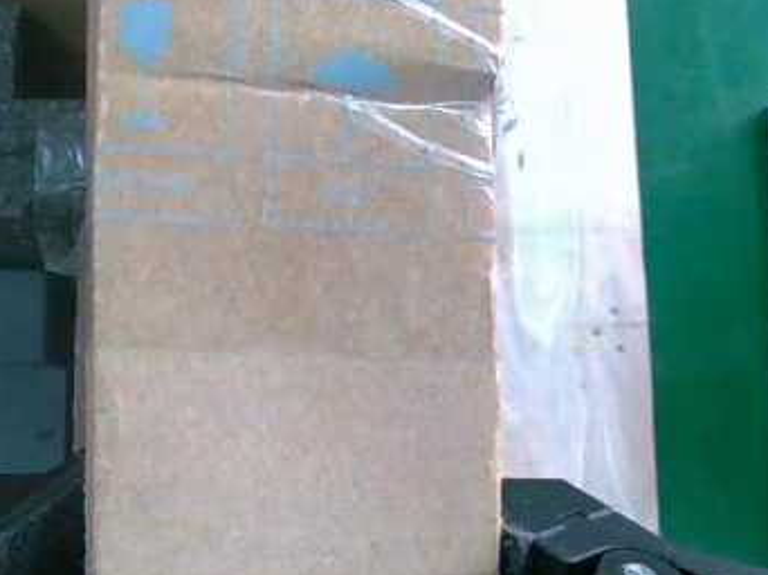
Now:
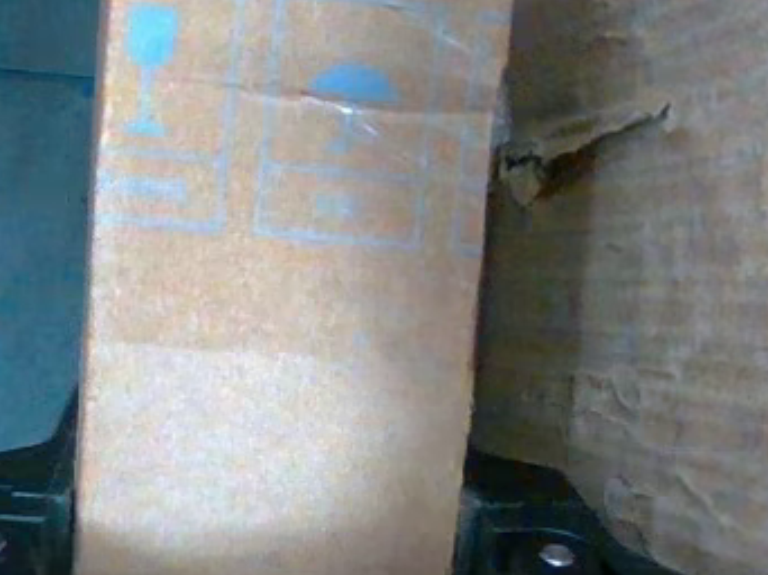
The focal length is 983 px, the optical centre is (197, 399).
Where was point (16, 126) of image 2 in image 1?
out of view
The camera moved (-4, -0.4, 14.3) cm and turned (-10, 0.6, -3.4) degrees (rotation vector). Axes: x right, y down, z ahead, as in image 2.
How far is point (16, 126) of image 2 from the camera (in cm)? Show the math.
Match in image 1: out of view, so can't triangulate
Estimated depth ≈ 28.5 cm
